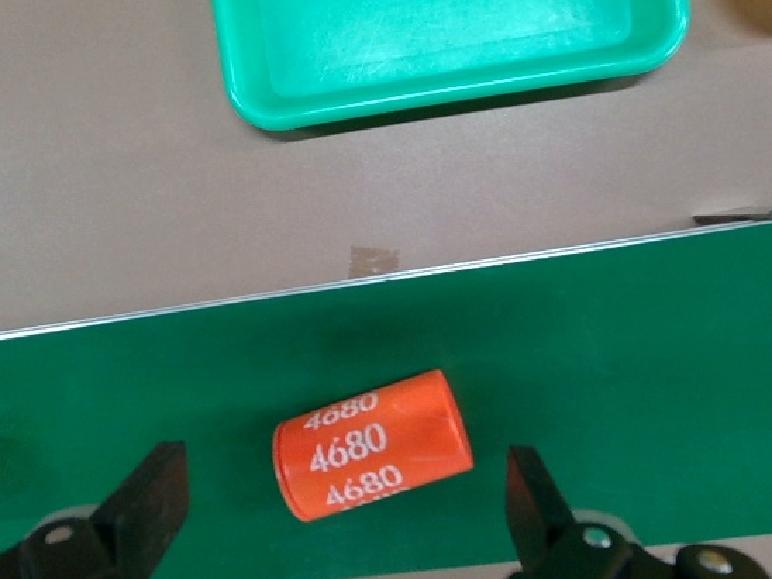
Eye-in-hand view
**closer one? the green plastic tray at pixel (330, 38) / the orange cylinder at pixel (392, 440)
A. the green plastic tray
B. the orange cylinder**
B

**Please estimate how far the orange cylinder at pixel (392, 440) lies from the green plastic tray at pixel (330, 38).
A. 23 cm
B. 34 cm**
A

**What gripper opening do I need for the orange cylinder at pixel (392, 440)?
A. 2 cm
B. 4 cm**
B

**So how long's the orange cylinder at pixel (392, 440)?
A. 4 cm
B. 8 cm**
B

